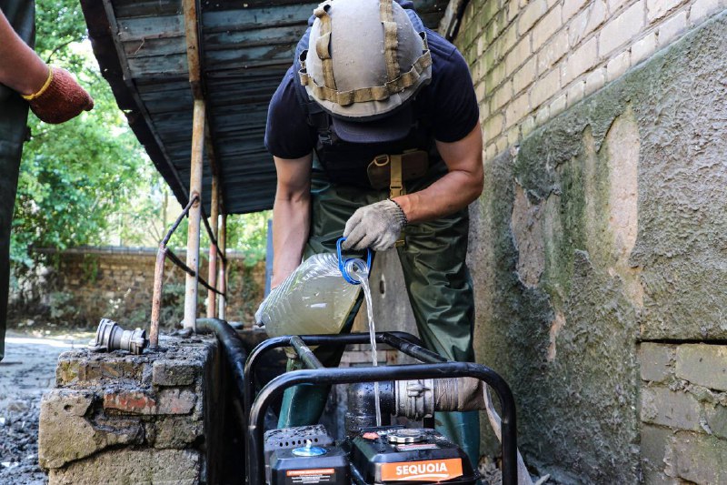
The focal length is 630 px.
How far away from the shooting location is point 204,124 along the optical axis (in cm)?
399

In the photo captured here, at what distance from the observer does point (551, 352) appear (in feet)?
8.43

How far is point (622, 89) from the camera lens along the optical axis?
207cm

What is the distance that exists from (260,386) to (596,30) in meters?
3.56

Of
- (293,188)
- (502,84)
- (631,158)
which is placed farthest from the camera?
(502,84)

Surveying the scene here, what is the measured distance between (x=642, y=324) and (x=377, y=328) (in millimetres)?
3601

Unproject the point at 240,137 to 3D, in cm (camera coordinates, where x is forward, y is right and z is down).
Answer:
(536, -104, -89)

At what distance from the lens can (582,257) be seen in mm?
2328

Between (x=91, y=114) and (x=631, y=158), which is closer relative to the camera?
(x=631, y=158)

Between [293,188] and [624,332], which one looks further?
[293,188]

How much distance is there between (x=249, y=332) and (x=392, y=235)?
3.35 m

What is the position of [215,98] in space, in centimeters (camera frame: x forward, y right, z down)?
(444, -104, -101)

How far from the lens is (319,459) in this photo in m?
1.24

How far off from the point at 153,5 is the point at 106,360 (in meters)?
2.16

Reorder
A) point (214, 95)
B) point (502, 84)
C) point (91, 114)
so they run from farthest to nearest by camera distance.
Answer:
point (91, 114) → point (214, 95) → point (502, 84)

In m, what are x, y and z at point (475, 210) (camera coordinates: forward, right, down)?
(3.45, 0.61, -0.17)

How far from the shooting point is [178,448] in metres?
2.20

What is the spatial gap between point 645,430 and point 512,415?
0.89m

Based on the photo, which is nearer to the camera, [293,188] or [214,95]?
[293,188]

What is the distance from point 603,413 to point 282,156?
1.49 metres

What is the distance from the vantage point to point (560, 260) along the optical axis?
249cm

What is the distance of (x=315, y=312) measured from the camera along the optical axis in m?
2.17

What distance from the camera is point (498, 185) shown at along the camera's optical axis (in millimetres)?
3131
